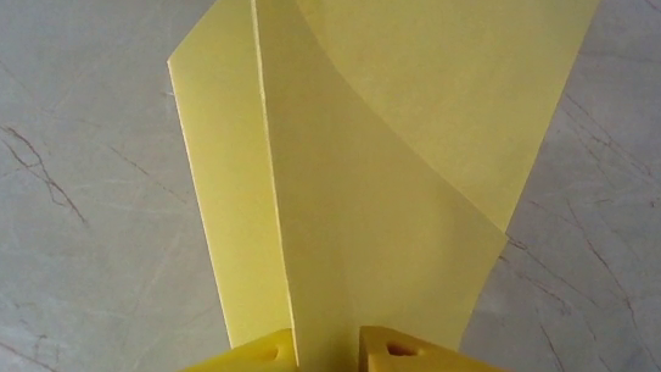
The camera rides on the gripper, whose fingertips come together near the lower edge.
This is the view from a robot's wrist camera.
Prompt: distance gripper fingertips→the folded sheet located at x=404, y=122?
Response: 0.061 m

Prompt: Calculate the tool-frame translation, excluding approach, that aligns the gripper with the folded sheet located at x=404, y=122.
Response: right 0.019 m and up 0.029 m

